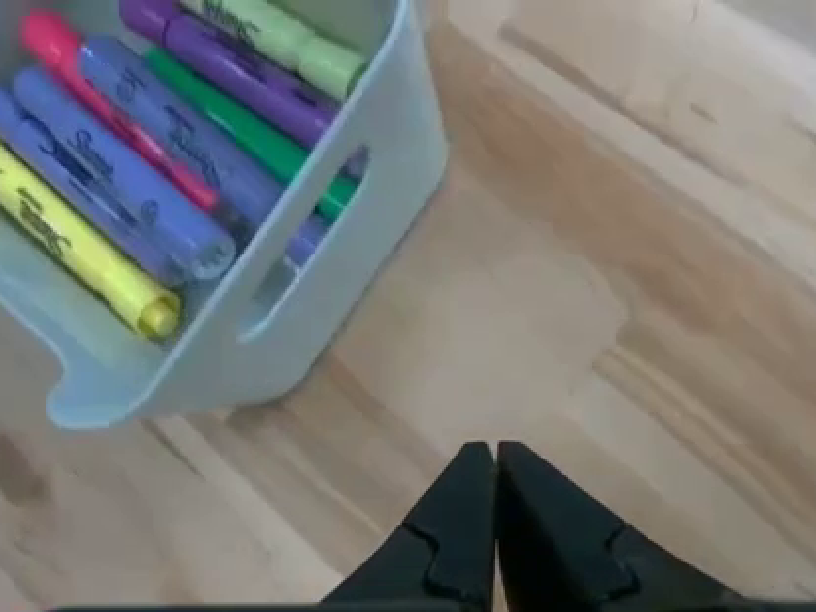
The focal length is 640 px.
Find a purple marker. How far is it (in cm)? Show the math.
Location: (173, 220)
Edges: (107, 190), (138, 154)
Size in pixels = √((138 - 107)² + (190 - 154)²) = 48 px
Real size ≈ 1.7 cm
Distance = focal length · real size / size in pixels = 640 · 1.7 / 48 = 22.7 cm
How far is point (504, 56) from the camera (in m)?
0.22
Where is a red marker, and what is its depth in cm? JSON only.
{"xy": [54, 42], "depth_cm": 24.3}
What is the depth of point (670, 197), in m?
0.20
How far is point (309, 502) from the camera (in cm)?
22.0
